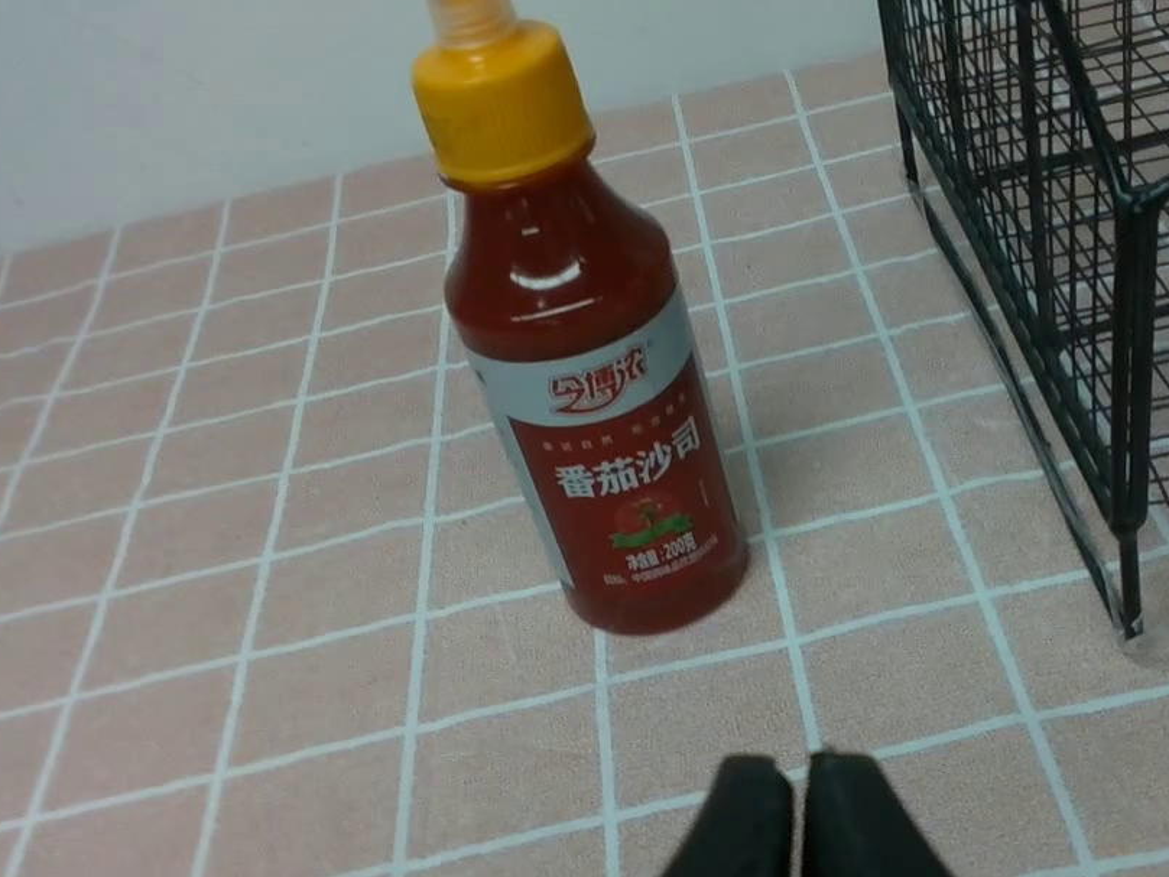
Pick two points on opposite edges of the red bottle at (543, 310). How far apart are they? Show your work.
Real span ≈ 4.7 cm
Edge pixels: (459, 334), (676, 274)
Apparent span = √((676 - 459)² + (334 - 274)²) = 225 px
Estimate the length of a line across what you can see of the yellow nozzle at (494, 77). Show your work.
Real span ≈ 2.9 cm
Edge pixels: (418, 103), (565, 54)
Apparent span = √((565 - 418)² + (103 - 54)²) = 155 px
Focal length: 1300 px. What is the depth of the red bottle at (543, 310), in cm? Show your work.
Depth = focal length × real span / apparent span = 1300 × 4.7 / 225 = 27.2 cm
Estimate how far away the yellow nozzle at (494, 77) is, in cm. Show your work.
Depth = focal length × real span / apparent span = 1300 × 2.9 / 155 = 24.3 cm
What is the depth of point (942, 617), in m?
0.319
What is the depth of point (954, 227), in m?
0.446
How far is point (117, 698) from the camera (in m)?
0.348
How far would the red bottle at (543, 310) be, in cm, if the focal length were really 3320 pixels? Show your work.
Depth = focal length × real span / apparent span = 3320 × 4.7 / 225 = 69.4 cm
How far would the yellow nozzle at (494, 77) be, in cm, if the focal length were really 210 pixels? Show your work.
Depth = focal length × real span / apparent span = 210 × 2.9 / 155 = 3.9 cm
